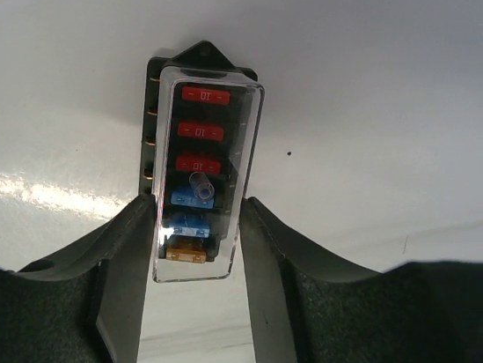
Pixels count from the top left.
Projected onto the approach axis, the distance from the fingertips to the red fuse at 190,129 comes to 1.7 centimeters.
